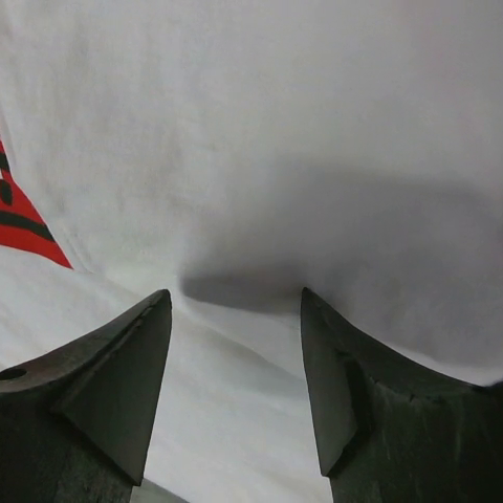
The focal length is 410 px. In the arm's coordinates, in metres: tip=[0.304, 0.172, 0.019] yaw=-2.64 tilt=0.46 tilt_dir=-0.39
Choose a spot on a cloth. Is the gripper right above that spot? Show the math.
Cloth: pixel (233, 156)
Going straight down, the gripper lands at: (243, 284)
Gap right in the image ≈ -0.003 m
Gap up in the image ≈ 0.050 m
Image right, in the arm's axes = (cos(yaw), sin(yaw)) = (cos(-2.64), sin(-2.64)) = (-0.877, -0.481)
Image up, in the arm's axes = (-sin(yaw), cos(yaw)) = (0.481, -0.877)
Move = gap right * image right + gap up * image up = -0.003 * (-0.877, -0.481) + 0.050 * (0.481, -0.877) = (0.027, -0.042) m
New position = tip + move = (0.304, 0.172) + (0.027, -0.042) = (0.331, 0.130) m
Distance to move = sqrt(0.027^2 + (-0.042)^2) = 0.050 m
Lined up (within 0.02 m)? 0.050 >= 0.02, so no
